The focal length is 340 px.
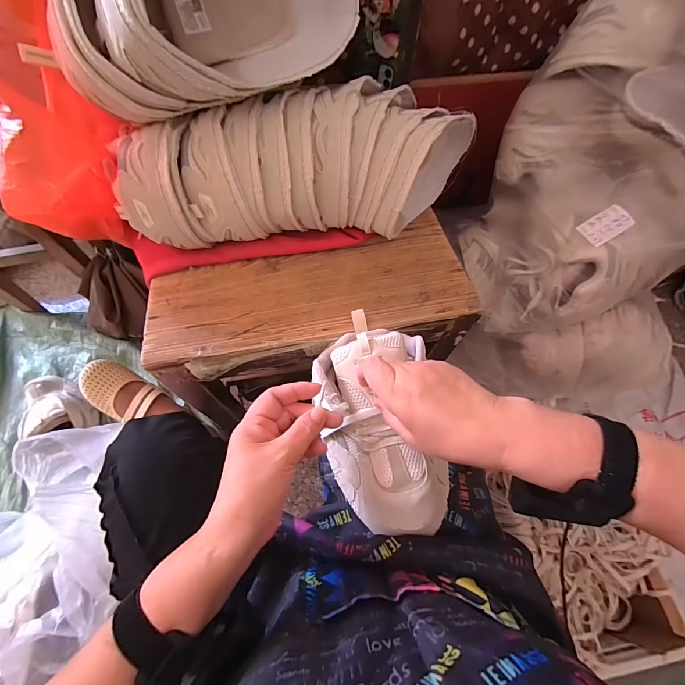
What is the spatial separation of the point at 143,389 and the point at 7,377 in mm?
450

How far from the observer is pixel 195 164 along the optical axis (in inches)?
14.74

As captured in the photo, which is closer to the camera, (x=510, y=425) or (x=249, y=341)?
(x=510, y=425)

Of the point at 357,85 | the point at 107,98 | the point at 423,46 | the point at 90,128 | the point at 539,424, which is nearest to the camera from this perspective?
the point at 539,424

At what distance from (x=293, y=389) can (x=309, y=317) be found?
13.2cm

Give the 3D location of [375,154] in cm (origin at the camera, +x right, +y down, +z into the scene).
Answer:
(3.7, -21.3, 38.3)

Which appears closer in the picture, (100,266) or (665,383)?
(100,266)

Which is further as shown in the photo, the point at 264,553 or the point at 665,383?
the point at 665,383

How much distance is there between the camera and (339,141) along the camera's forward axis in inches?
14.68

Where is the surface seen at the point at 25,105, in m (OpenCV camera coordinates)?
(-0.299, -0.224, 0.317)

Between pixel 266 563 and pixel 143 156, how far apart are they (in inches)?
18.06

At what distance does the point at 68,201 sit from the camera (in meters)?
0.37

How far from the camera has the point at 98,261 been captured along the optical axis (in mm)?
749

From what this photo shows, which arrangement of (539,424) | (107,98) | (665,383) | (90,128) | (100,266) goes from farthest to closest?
1. (665,383)
2. (100,266)
3. (90,128)
4. (107,98)
5. (539,424)

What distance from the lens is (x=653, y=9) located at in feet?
1.17

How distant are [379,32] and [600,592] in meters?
0.97

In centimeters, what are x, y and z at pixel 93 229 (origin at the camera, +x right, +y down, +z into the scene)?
(-35.5, -16.0, 47.9)

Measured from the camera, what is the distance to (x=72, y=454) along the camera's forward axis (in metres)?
0.53

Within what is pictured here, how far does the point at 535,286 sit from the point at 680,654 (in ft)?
2.22

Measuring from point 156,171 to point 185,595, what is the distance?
0.40 meters

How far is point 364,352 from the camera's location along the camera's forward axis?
14.27 inches

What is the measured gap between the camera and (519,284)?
1.681 ft

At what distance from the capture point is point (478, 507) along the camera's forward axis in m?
0.38
